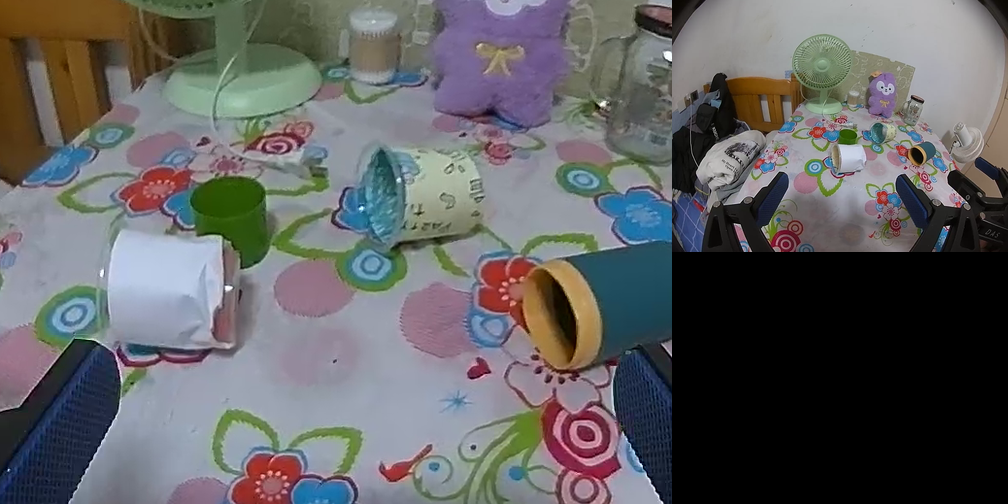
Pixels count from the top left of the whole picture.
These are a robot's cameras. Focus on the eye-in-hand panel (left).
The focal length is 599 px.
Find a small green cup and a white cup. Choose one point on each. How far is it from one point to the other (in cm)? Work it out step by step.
Small green cup: at (229, 216), depth ≈ 40.9 cm
White cup: at (165, 297), depth ≈ 29.6 cm
Offset in the image plane ≈ 3.7 cm
Depth offset = 40.9 − 29.6 = 11.3 cm
Distance = √(offset in the image plane² + depth offset²) = √(3.7² + 11.3²) = 11.9 cm
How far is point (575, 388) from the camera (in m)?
0.31
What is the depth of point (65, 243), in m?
0.41
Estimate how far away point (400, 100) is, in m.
0.64
